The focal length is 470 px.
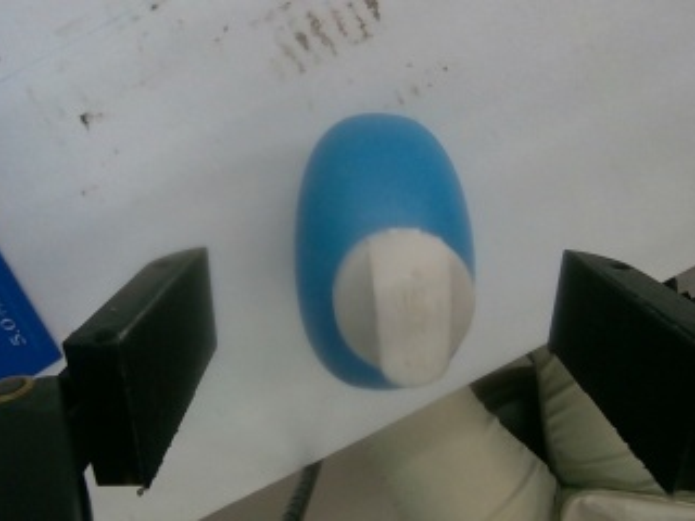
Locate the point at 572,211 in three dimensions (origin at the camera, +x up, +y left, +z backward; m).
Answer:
(0.031, -0.143, -0.303)

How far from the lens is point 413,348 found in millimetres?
100

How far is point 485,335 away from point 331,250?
0.219 m

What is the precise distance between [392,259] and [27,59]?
275 mm

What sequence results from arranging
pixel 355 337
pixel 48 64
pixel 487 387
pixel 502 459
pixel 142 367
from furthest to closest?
pixel 487 387 → pixel 502 459 → pixel 48 64 → pixel 355 337 → pixel 142 367

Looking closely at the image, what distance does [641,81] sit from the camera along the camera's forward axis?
29.5 centimetres

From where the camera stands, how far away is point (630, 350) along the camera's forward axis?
0.081 m

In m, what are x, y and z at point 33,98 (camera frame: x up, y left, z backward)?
(0.094, 0.182, -0.267)

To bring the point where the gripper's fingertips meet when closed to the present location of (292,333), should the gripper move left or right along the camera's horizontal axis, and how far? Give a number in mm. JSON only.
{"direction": "left", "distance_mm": 42}

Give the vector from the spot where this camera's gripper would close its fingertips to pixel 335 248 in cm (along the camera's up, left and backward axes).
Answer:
(1.1, 1.0, -0.4)

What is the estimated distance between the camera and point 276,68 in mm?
276

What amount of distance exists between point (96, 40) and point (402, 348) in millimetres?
270

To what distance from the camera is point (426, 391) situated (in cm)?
31.3

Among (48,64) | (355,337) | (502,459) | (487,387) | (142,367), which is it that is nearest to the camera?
(142,367)

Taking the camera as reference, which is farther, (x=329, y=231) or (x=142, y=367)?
(x=329, y=231)

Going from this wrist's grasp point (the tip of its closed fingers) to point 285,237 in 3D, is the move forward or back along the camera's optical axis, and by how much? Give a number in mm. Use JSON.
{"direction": "forward", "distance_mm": 177}

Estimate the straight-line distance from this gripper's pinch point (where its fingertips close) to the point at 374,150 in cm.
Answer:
4.2

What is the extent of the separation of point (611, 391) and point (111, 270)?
0.276 m

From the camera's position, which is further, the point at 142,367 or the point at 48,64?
the point at 48,64

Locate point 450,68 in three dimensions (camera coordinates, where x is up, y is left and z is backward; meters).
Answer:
(0.116, -0.062, -0.284)

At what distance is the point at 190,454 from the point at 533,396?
42.3cm

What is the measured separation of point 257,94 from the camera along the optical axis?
0.909 ft

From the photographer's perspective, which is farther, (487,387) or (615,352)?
(487,387)

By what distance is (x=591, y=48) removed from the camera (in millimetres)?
289

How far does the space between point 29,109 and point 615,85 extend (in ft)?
1.156

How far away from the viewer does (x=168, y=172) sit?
279mm

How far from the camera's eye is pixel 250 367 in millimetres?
300
